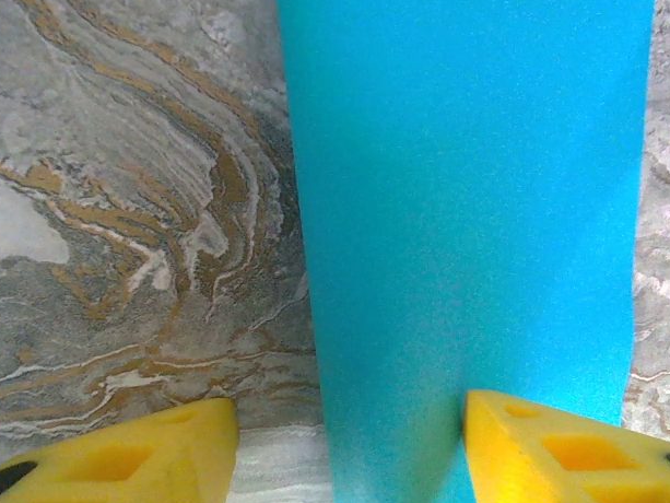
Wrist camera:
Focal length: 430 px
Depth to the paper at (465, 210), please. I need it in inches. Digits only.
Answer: 3.7
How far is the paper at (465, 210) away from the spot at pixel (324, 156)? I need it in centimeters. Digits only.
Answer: 3.4
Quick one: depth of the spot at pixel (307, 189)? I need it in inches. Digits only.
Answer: 3.4
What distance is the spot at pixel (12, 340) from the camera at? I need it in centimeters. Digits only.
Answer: 7.8
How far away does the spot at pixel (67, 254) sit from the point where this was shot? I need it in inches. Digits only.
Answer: 3.1
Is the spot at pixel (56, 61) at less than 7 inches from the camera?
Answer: Yes
